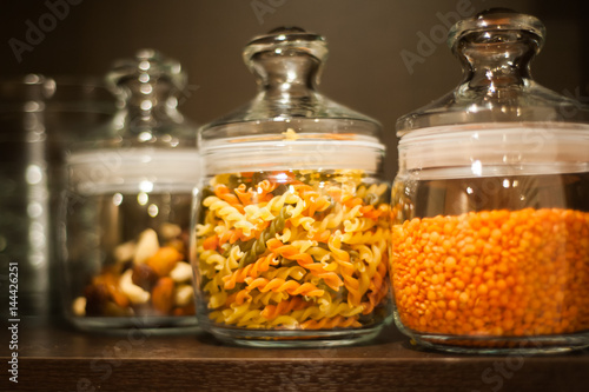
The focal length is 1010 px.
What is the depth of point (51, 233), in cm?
67.3
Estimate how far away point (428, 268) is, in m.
0.489
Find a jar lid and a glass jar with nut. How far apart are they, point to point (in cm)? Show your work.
Jar lid: pixel (289, 112), depth ≈ 53.8 cm
Glass jar with nut: pixel (133, 207), depth ≈ 59.0 cm
Gap across the image ≈ 10.5 cm
Depth gap = 59.0 - 53.8 = 5.2 cm
Straight-line distance = √(gap across the image² + depth gap²) = √(10.5² + 5.2²) = 11.7 cm
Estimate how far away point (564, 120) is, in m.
0.496
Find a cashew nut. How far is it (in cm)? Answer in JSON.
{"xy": [132, 288], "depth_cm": 57.6}
